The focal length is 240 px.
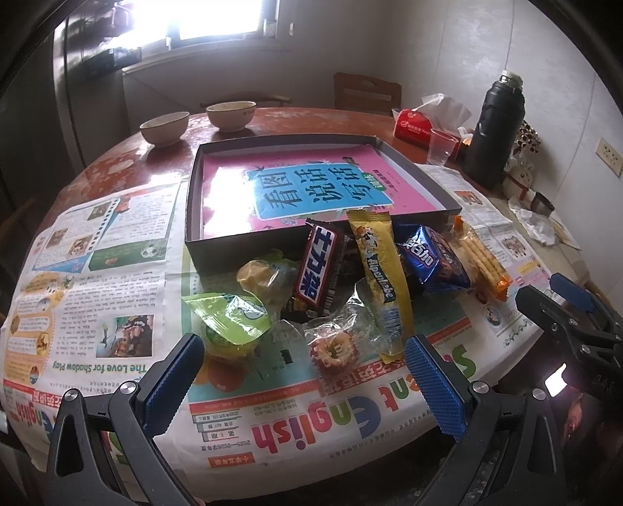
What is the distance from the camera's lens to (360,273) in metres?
0.19

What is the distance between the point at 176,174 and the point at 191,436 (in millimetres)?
348

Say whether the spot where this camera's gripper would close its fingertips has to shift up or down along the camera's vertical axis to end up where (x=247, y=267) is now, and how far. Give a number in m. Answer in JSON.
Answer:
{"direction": "up", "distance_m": 0.034}

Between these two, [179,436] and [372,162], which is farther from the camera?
[372,162]

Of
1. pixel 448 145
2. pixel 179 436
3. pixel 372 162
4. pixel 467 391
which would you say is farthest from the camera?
pixel 448 145

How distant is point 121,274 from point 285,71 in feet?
4.48

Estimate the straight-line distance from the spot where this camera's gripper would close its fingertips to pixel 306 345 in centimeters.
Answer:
4.0

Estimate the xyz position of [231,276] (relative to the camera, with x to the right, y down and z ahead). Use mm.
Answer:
(-64, 9, 198)

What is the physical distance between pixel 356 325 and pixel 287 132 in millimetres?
474

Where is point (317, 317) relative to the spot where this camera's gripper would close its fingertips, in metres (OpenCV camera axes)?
(0.008, 0.001, 0.038)

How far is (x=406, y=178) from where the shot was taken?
1.073 feet

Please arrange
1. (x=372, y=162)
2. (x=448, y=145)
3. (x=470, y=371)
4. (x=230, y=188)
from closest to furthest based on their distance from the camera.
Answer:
(x=470, y=371) < (x=230, y=188) < (x=372, y=162) < (x=448, y=145)

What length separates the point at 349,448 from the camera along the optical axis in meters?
0.12

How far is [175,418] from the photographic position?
11.6cm

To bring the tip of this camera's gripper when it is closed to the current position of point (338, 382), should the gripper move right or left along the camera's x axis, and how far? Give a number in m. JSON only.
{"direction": "right", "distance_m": 0.022}

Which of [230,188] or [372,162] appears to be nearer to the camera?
[230,188]

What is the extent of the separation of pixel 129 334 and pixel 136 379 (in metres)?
0.04

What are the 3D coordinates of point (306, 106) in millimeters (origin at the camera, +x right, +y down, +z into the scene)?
(1, -935, 1185)

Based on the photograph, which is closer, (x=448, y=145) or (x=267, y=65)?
(x=448, y=145)

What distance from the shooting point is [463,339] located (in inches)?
6.84

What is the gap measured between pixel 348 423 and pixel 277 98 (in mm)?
1356

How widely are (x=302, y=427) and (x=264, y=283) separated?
10.0cm

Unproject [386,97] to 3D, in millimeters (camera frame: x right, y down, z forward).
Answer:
(465, -990, 1093)

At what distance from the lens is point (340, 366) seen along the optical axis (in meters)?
0.13

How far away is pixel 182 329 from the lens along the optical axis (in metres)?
0.16

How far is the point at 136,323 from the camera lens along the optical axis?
15.5 centimetres

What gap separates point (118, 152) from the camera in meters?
0.41
